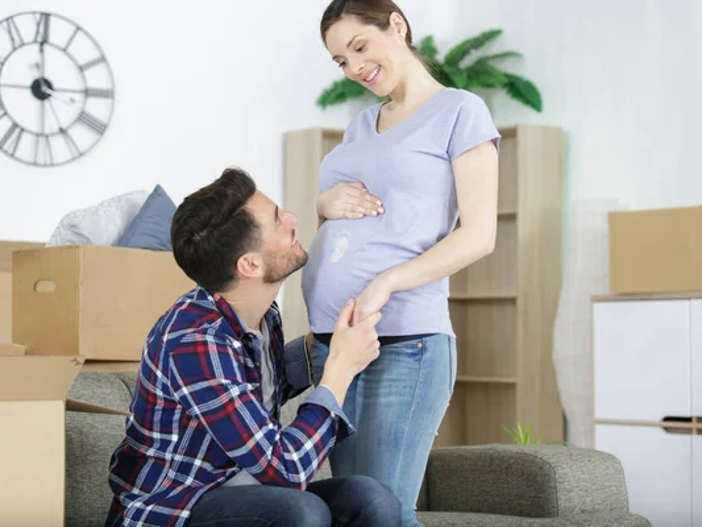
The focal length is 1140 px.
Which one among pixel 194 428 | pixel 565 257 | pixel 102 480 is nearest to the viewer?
pixel 194 428

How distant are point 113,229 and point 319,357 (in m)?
1.40

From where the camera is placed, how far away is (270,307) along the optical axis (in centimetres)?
189

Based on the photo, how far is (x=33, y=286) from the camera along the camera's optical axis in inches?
111

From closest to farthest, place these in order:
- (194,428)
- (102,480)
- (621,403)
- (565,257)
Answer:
(194,428)
(102,480)
(621,403)
(565,257)

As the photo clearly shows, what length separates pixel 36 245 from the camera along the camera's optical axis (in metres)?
3.86

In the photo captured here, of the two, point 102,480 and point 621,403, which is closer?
point 102,480

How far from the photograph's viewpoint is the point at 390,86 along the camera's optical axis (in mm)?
1823

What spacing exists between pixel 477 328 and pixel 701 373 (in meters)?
1.44

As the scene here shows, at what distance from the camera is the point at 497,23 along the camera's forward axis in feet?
18.6

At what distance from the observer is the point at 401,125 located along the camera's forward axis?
178cm

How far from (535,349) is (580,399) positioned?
40 centimetres

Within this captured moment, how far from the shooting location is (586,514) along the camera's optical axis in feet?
8.70

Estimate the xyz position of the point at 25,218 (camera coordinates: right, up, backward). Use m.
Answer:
(-1.37, 0.19, -4.79)

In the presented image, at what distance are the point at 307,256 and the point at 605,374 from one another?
291 centimetres

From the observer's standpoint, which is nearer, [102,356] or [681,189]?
[102,356]

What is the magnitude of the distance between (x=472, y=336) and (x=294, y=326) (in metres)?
0.87

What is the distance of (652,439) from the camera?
432cm

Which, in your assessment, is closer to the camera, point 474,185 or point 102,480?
point 474,185

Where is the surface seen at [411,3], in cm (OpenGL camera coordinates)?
(31, 133, -583)

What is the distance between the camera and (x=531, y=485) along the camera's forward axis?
9.03ft

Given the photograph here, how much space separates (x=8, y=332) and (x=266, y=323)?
6.08 ft

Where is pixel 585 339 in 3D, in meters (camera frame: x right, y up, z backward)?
(0.99, -0.32, -4.82)
